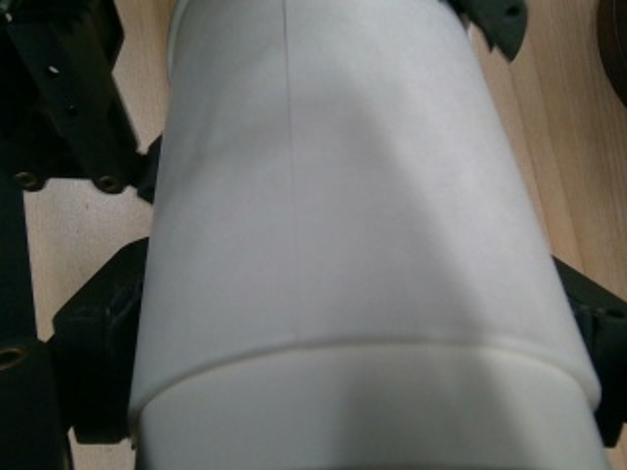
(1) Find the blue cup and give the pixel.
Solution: Blue cup not found
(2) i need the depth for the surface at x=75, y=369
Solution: 6.0 centimetres
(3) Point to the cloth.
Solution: Not visible
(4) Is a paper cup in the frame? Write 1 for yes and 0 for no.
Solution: 1
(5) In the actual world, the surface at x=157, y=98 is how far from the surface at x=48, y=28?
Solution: 10.6 centimetres
